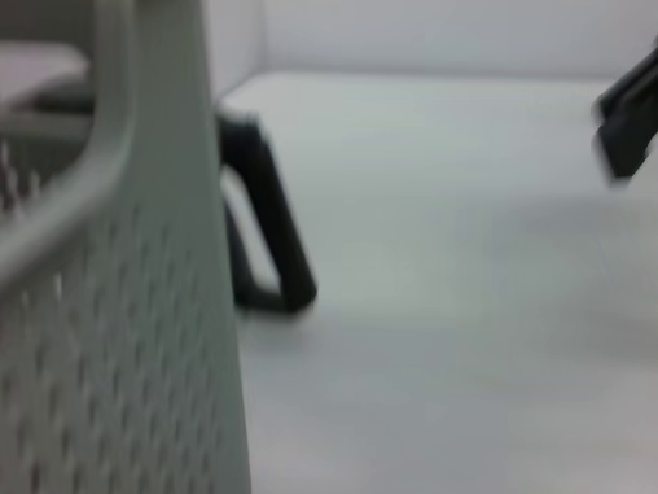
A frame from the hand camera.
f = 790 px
Along the camera's viewing axis, the spot at pixel (328,8) is 0.781 m out.
Looking at the spot at pixel (49,258) and the spot at pixel (156,114), the camera sits closer to the spot at pixel (49,258).
The z-distance from the camera to the spot at pixel (36,379) is 0.154 m.
The scene depth at the spot at pixel (233,11) is 0.757 m.
